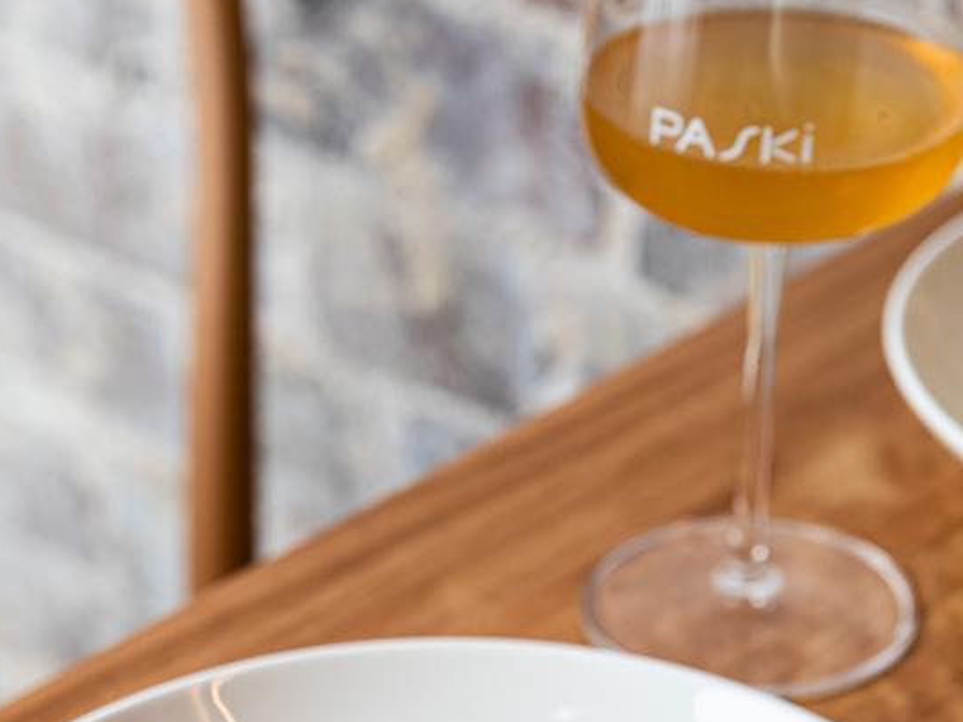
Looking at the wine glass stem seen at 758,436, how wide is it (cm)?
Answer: Roughly 0.7 cm.
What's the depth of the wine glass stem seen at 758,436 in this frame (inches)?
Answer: Roughly 32.5 in.
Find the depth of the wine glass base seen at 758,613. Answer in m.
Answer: Roughly 0.830 m.
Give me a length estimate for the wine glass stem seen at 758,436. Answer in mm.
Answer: Roughly 94 mm.
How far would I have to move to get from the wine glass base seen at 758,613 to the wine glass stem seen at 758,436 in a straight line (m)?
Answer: Roughly 0.047 m.
